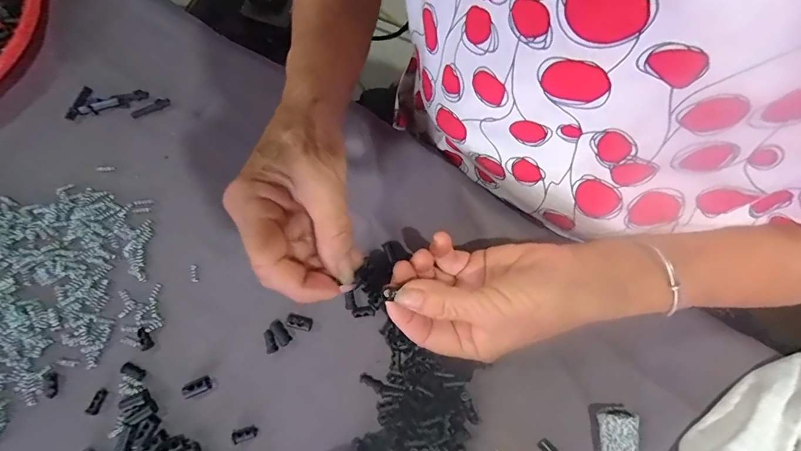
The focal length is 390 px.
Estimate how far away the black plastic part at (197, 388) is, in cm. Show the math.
Endpoints: (181, 393), (212, 380)
Physical span ≈ 2.5 cm
Span in pixels = √((212 - 181)² + (393 - 380)²) = 34 px
Distance from the camera = focal length · physical span / span in pixels = 390 · 2.5 / 34 = 28.7 cm
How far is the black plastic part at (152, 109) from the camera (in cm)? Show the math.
Endpoints: (133, 118), (168, 99)
Physical span ≈ 3.6 cm
Span in pixels = √((168 - 133)² + (118 - 99)²) = 40 px
Distance from the camera = focal length · physical span / span in pixels = 390 · 3.6 / 40 = 35.1 cm
